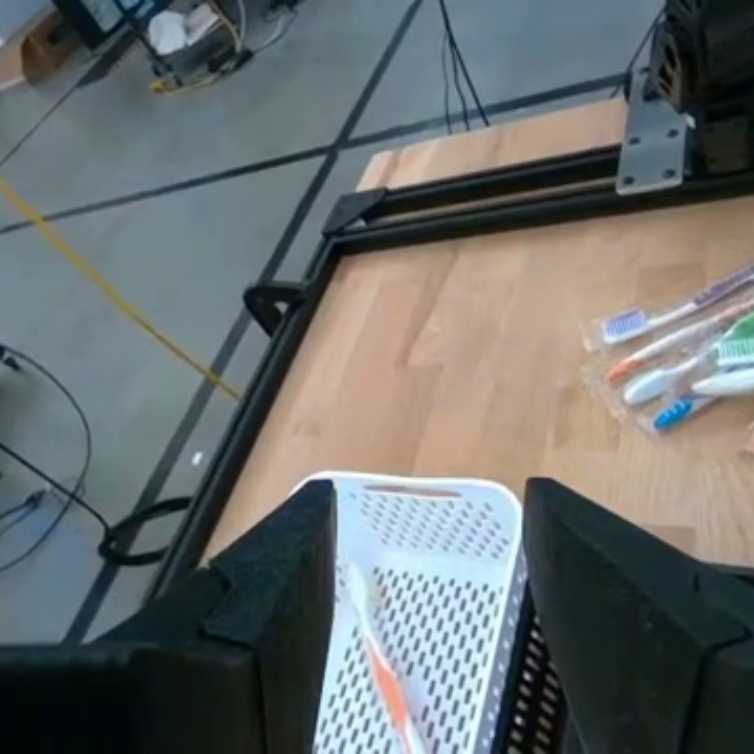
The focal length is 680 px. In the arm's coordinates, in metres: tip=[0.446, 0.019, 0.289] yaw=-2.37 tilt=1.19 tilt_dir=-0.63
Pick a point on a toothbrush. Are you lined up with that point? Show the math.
Toothbrush: at (386, 679)
Where the gripper would land, going straight down: below the image
Gap right in the image ≈ -0.119 m
Gap up in the image ≈ 0.097 m
Image right, in the arm's axes = (cos(yaw), sin(yaw)) = (cos(-2.37), sin(-2.37)) = (-0.717, -0.697)
Image up, in the arm's axes = (-sin(yaw), cos(yaw)) = (0.697, -0.717)
Move = gap right × image right + gap up × image up = -0.119 × (-0.717, -0.697) + 0.097 × (0.697, -0.717) = (0.153, 0.013) m
Goal = tip + move = (0.446, 0.019) + (0.153, 0.013) = (0.599, 0.032) m
Length of the move = √(0.153² + 0.013²) = 0.154 m
Lined up (within 0.02 m)? 0.154 ≥ 0.02, so no
